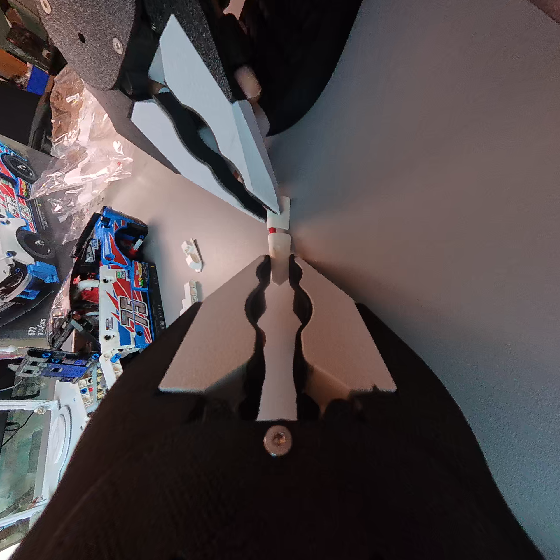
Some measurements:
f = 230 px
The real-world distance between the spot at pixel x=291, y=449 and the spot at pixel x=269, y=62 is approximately 24 centimetres.
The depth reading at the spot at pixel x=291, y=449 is 5 centimetres.
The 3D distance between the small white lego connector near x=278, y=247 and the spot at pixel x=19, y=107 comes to 149 centimetres.
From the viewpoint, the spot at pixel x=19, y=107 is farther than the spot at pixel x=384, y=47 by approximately 81 centimetres.
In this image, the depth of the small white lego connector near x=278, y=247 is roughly 15 centimetres.
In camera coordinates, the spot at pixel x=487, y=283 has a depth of 10 centimetres.
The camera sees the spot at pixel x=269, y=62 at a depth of 18 centimetres.
